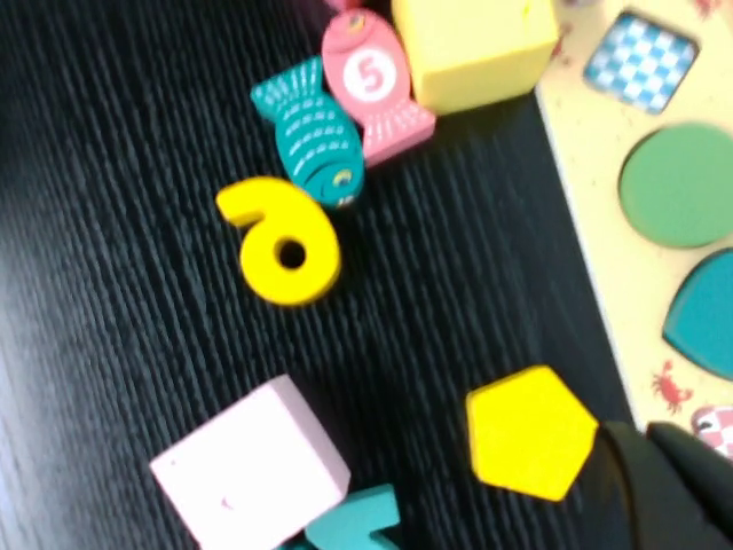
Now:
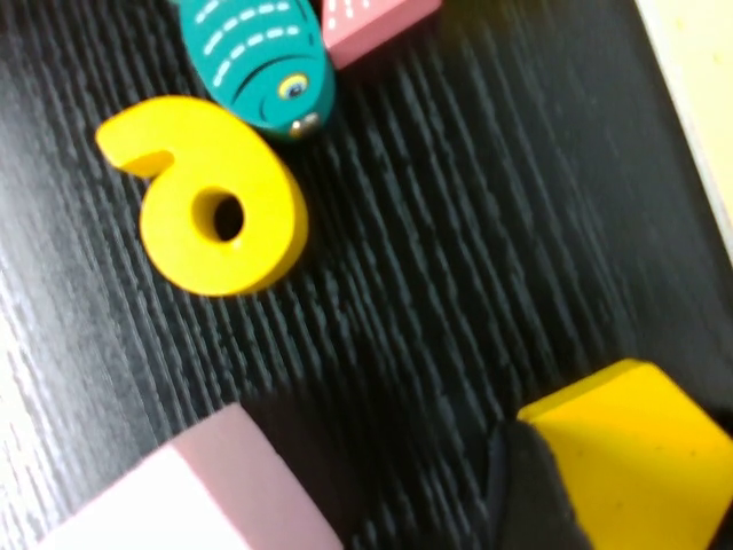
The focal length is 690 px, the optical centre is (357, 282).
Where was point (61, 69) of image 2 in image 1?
[185, 151]
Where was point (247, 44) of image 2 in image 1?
[316, 151]
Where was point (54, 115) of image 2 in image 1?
[179, 180]
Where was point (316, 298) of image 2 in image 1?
[343, 311]
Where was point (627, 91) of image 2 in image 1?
[541, 197]
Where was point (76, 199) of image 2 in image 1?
[189, 237]
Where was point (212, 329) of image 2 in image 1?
[273, 327]
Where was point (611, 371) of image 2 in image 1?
[523, 366]
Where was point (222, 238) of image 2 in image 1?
[291, 267]
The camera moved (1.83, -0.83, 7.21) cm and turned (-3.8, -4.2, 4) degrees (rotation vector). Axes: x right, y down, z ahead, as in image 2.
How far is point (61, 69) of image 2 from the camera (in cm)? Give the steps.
Same point in image 1: (185, 151)
Lens distortion: small
Corrected for the turn = (185, 151) rotated by (3.8, 4.2, -4) degrees = (226, 116)
Shift in x = 226 - 61 = 165 px
Pixels from centre = 226 - 357 = -131 px
Depth = (focal length × move right - pixels from centre × move ahead) / shift = (690 × 1.83 - (-131) × 7.21) / 165 = (1262.7 - (-944.51)) / 165 = 2207.21 / 165 = 13.4 cm
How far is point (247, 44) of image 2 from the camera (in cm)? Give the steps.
Same point in image 1: (316, 151)
Lens distortion: small
Corrected for the turn = (316, 151) rotated by (3.8, 4.2, -4) degrees = (356, 105)
Shift in x = 356 - 247 = 109 px
Pixels from centre = 356 - 357 = -1 px
Depth = (focal length × move right - pixels from centre × move ahead) / shift = (690 × 1.83 - (-1) × 7.21) / 109 = (1262.7 - (-7.21)) / 109 = 1269.91 / 109 = 11.7 cm
